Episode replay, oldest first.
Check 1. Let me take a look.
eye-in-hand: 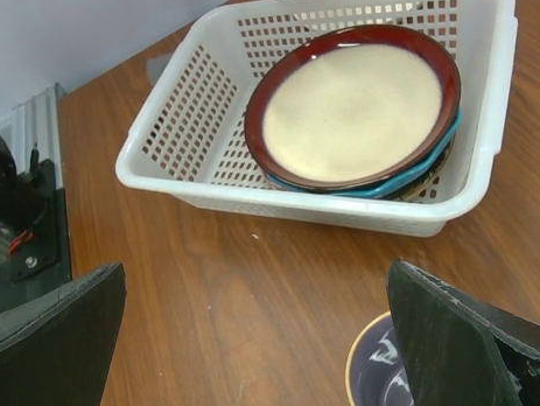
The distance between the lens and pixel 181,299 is nineteen inches.
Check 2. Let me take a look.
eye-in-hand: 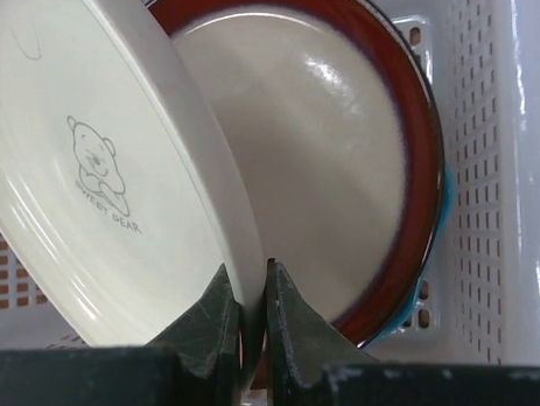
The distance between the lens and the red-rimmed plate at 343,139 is eight inches.
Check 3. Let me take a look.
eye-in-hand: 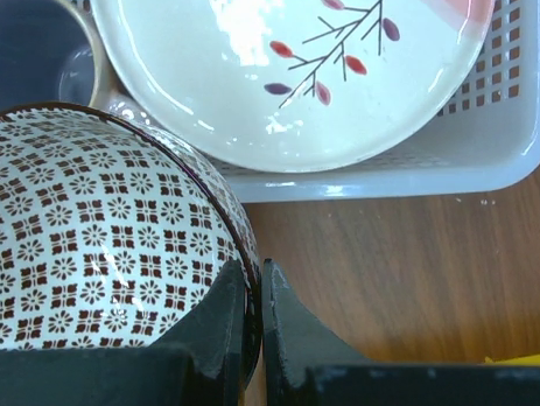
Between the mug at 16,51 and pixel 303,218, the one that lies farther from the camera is pixel 303,218.
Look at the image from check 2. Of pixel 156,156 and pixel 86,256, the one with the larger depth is pixel 86,256.
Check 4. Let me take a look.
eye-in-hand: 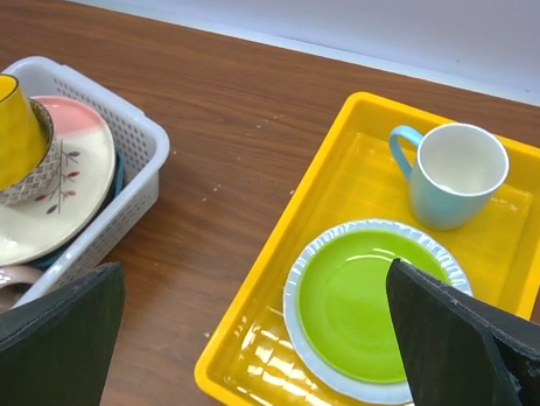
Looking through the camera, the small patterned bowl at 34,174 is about sixteen inches away.
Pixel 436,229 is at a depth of twenty inches.
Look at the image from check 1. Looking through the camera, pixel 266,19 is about twenty-one inches away.
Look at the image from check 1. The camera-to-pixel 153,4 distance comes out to thirty inches.
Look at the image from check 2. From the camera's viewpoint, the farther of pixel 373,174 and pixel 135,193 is pixel 373,174.
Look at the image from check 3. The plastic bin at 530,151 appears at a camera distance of ten inches.
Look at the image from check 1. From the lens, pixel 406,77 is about seventeen inches away.
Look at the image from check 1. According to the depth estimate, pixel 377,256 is seventeen inches from the camera.
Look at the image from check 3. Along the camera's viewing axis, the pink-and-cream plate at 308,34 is ten inches out.
